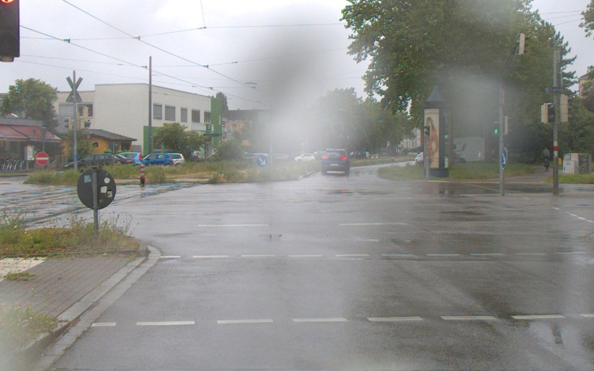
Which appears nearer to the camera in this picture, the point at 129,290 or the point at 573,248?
the point at 129,290

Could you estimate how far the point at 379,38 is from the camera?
51.1 m

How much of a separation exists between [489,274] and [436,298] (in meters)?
1.86

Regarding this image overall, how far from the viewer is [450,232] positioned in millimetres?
14535

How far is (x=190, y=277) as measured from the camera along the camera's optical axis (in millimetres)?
9268

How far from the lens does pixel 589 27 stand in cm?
4179

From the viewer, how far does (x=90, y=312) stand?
702 centimetres

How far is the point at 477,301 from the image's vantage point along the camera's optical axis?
8.03 metres

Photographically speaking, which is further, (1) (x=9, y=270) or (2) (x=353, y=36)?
(2) (x=353, y=36)

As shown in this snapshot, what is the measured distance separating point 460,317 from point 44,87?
65867 mm

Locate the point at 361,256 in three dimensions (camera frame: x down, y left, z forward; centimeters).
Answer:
(98, -93, 1131)

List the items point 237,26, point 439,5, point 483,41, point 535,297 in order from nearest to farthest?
point 535,297 → point 237,26 → point 439,5 → point 483,41

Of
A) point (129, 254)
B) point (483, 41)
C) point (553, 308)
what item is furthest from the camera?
point (483, 41)

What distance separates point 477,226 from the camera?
15.5 meters

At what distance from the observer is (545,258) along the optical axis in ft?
37.2

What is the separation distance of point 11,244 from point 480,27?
4136 centimetres

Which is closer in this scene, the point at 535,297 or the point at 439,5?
the point at 535,297

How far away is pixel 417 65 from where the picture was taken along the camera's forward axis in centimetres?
4955

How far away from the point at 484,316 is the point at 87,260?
209 inches

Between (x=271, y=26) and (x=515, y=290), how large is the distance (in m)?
28.3

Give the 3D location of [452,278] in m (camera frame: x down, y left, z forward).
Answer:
(1.06, -1.87, 9.42)

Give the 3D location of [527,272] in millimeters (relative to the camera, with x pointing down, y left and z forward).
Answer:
(1036, -2870, 9817)

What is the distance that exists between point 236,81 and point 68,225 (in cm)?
2514
